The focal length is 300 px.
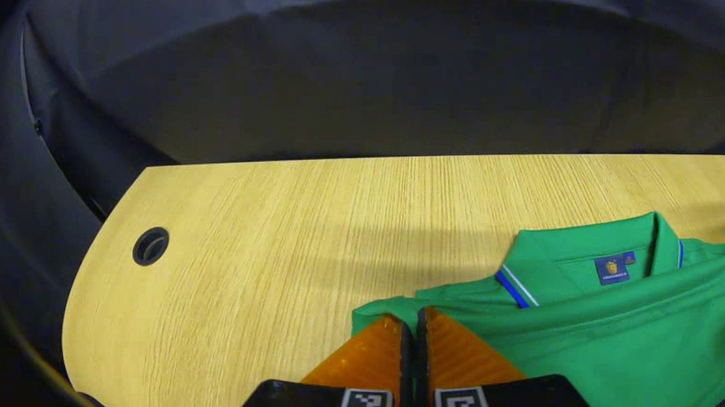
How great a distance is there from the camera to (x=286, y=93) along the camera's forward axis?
25.3 cm

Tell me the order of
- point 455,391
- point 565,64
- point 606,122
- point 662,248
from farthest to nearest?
point 606,122
point 565,64
point 662,248
point 455,391

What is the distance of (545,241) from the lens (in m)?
0.188

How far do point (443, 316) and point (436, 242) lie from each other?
9.2 centimetres

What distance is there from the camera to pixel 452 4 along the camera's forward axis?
163mm

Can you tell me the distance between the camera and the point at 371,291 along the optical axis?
0.198 meters

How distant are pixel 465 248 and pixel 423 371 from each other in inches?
5.36

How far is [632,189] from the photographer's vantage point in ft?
0.675

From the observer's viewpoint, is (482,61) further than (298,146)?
No

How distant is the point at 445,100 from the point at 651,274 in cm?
24.0

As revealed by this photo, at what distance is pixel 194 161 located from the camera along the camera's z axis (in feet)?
1.159

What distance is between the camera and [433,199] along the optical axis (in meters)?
0.251

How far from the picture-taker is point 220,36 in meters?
0.205

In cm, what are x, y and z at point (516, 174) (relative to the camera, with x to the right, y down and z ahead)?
(14.5, -3.1, 25.5)

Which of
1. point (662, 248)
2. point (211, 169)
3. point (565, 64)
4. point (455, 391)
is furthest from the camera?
point (211, 169)

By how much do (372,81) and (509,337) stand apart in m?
0.241

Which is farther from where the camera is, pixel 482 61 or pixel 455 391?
pixel 482 61

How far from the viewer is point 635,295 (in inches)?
5.01

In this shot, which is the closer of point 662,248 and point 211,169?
point 662,248

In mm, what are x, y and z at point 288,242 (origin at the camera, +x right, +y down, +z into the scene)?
(-62, 37, 243)

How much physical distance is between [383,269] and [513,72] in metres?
0.208

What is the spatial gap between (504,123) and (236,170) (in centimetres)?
29.9

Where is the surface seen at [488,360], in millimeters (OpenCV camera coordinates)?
(42, 67, 89)
